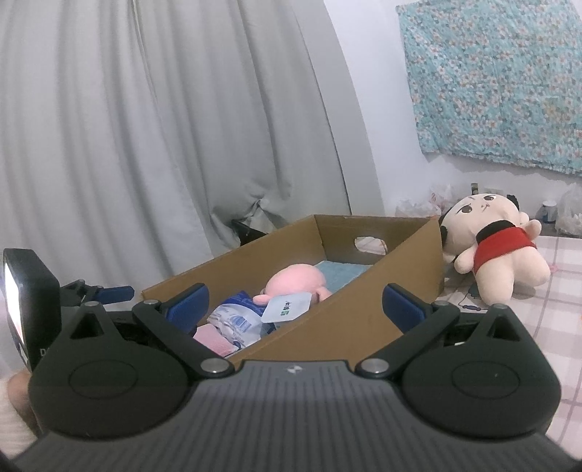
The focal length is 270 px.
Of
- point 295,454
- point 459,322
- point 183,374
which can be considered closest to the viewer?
point 295,454

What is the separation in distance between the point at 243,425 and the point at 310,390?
0.72 inches

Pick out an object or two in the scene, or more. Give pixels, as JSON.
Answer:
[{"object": "checked bedspread", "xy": [553, 291]}]

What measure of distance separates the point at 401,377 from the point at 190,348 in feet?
0.199

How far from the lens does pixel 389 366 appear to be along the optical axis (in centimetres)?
6.2

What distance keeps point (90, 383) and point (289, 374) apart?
52 millimetres

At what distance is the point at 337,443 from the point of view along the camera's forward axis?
1.57 inches

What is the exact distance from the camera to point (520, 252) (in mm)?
259

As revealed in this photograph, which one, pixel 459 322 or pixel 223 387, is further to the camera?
pixel 459 322

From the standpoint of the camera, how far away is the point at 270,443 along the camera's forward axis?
4.0 cm

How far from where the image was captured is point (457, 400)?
1.76 inches

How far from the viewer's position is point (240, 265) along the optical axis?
42.6cm

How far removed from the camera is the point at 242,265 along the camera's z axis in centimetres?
42.6

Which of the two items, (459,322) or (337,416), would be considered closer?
(337,416)

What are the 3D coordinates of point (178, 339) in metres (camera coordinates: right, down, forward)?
(-0.037, 0.034, 0.074)

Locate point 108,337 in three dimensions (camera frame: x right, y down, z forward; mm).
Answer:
(-59, 33, 65)

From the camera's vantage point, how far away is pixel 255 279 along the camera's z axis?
433 millimetres
